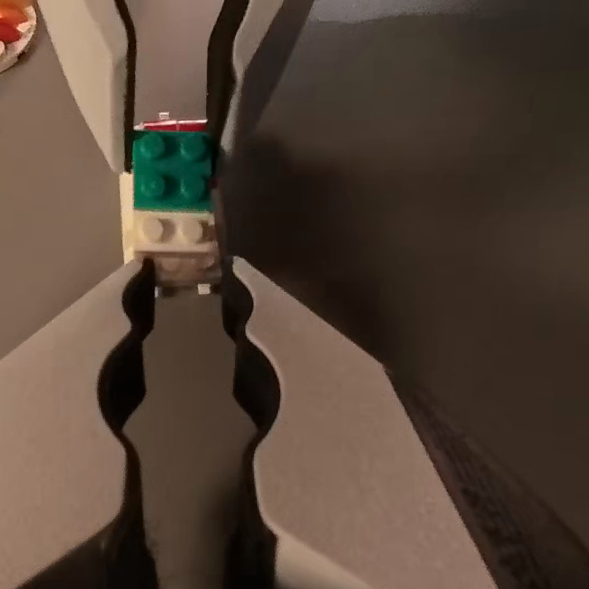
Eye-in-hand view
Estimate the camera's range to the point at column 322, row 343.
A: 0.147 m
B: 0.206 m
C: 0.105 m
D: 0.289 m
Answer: C
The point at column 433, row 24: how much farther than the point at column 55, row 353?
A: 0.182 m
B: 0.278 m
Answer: A
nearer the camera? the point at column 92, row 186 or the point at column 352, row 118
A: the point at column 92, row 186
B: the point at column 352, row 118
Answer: A
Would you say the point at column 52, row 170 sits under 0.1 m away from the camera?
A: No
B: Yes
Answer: A
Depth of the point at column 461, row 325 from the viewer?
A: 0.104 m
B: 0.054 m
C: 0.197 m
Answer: C
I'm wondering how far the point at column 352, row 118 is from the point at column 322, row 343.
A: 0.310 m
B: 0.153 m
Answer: B
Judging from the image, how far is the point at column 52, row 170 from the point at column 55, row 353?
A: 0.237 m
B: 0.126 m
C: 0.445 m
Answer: B
